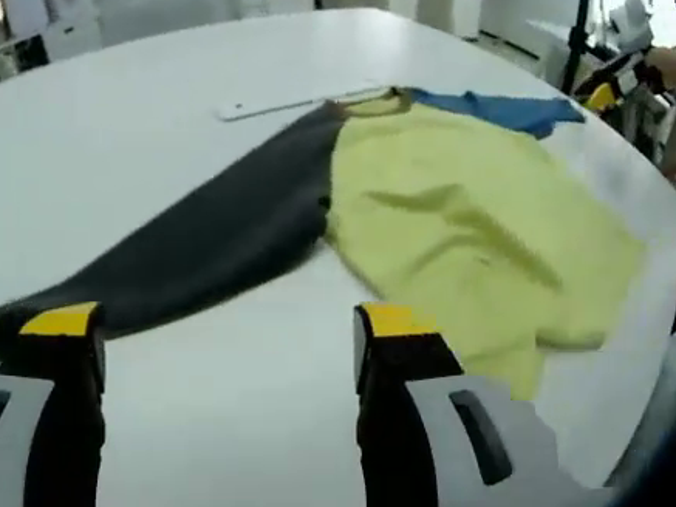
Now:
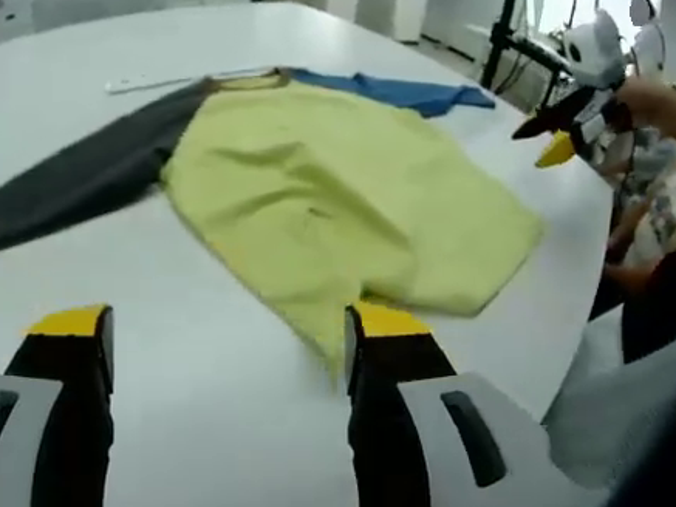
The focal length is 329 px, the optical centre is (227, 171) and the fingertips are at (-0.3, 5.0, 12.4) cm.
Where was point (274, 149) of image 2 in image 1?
[432, 191]
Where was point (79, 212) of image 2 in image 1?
[239, 281]
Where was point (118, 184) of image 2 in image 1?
[282, 244]
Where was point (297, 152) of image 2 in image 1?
[456, 194]
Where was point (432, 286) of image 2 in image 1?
[578, 327]
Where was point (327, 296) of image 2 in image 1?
[509, 351]
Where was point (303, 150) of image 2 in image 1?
[462, 192]
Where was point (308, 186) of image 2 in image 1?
[470, 232]
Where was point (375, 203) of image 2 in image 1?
[530, 246]
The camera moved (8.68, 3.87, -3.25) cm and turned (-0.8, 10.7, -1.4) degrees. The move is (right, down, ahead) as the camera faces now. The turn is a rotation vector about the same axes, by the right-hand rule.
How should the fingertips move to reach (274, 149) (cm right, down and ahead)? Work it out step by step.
In image 1: (432, 191)
Lens distortion: too large to triangulate
Depth ≈ 31.5 cm
Right of the camera = (x - centre x) × depth / focal length = (274 - 227) × 31.5 / 329 = 4.5 cm
Down from the camera = (y - centre y) × depth / focal length = (149 - 171) × 31.5 / 329 = -2.1 cm
Offset = (right, down, depth) - fingertips = (4.5, -2.1, 31.5) - (-0.3, 5.0, 12.4) = (4.8, -7.1, 19.1) cm
Between the fingers? no
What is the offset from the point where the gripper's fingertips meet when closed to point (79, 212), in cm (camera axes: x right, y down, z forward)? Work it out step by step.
In image 1: (239, 281)
Lens distortion: too large to triangulate
Depth ≈ 24.7 cm
Right of the camera ≈ -12.0 cm
Down from the camera ≈ 3.3 cm
Offset = (right, down, depth) - fingertips = (-12.0, 3.3, 24.7) - (-0.3, 5.0, 12.4) = (-11.7, -1.7, 12.3) cm
Between the fingers? no
